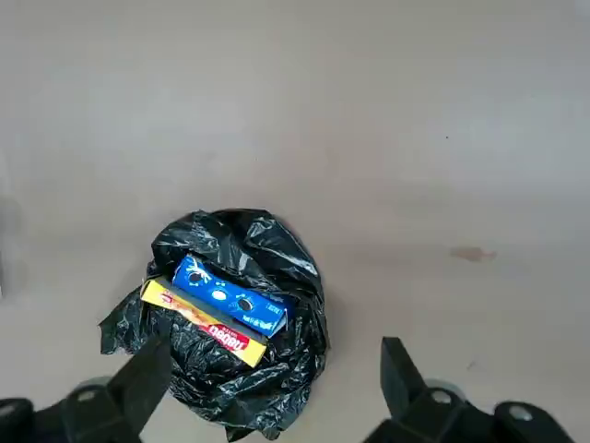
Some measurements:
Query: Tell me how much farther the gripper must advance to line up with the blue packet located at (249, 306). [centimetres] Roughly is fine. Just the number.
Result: 38
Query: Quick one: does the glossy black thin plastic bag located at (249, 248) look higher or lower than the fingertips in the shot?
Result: higher
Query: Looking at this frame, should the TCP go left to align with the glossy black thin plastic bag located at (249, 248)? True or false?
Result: true
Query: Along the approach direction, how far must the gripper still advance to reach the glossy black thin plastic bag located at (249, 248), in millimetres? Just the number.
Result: 377
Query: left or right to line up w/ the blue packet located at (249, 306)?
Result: left
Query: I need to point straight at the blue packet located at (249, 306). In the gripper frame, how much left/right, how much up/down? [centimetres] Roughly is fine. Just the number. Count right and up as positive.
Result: -7, -12
